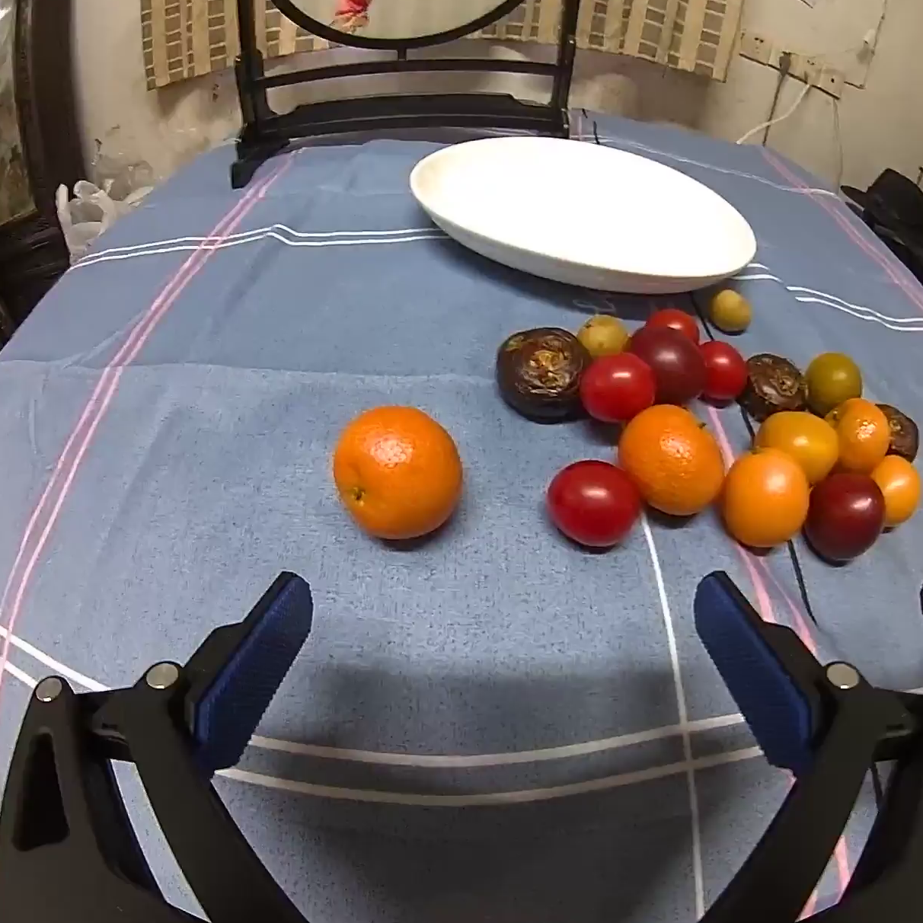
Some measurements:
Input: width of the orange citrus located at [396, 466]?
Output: 4.3 centimetres
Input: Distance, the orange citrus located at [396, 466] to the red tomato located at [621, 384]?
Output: 9.2 centimetres
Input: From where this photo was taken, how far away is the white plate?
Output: 33.3 centimetres
